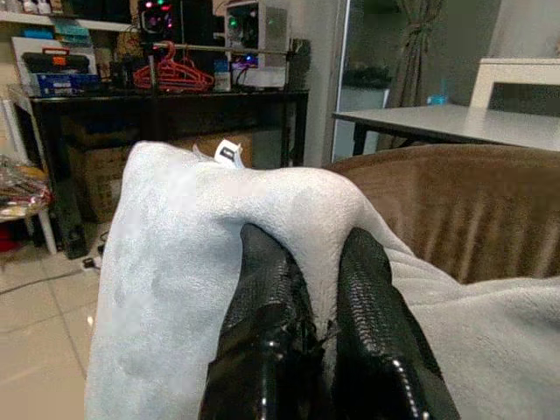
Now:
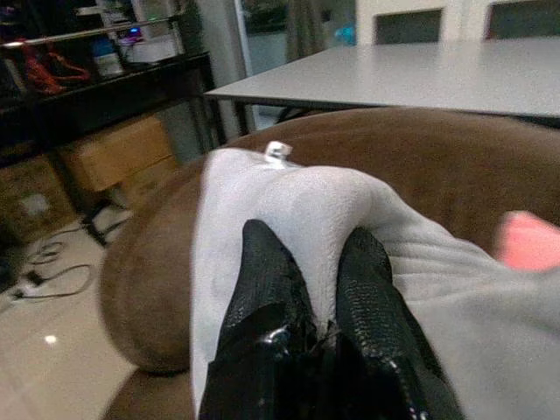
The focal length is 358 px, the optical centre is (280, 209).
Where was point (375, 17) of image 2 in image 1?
[494, 84]
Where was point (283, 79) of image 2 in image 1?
[406, 115]
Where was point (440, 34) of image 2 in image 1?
out of view
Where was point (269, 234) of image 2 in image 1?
on the gripper
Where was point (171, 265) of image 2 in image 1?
hidden
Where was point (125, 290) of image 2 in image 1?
hidden
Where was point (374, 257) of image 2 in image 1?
on the gripper
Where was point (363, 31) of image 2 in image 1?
[477, 95]
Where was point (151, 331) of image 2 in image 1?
hidden
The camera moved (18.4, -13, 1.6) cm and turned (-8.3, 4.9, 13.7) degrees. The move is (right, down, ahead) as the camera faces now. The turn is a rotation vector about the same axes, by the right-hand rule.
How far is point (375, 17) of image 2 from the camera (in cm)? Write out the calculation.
Same point in image 1: (494, 84)
Lens distortion: small
With the camera's turn undone = (494, 84) rotated by (8.3, -4.9, -13.7) degrees = (426, -17)
Parallax in x = 426 - 375 = 51 px
Pixels from centre = 426 - 280 = 146 px
Depth = (focal length × move right - pixels from centre × move ahead) / parallax = (358 × 18.4 - 146 × 1.6) / 51 = (6587.2 - 233.6) / 51 = 6353.6 / 51 = 124.6 cm
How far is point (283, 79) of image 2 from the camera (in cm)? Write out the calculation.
Same point in image 1: (406, 115)
Lens distortion: small
With the camera's turn undone = (406, 115) rotated by (8.3, -4.9, -13.7) degrees = (346, 35)
Parallax in x = 346 - 283 = 63 px
Pixels from centre = 346 - 280 = 66 px
Depth = (focal length × move right - pixels from centre × move ahead) / parallax = (358 × 18.4 - 66 × 1.6) / 63 = (6587.2 - 105.6) / 63 = 6481.6 / 63 = 102.9 cm
